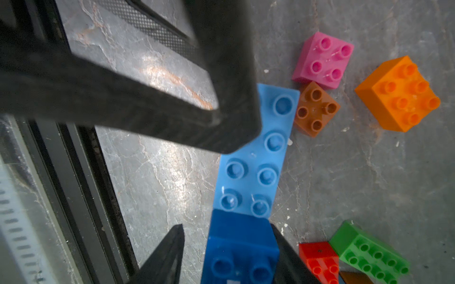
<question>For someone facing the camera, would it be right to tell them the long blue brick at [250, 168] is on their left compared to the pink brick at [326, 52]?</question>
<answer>No.</answer>
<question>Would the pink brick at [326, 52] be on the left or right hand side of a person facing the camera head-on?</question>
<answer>Left.</answer>
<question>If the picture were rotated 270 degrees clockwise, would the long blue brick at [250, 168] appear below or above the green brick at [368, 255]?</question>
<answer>Below.</answer>
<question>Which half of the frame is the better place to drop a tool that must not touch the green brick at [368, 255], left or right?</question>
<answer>Left.</answer>
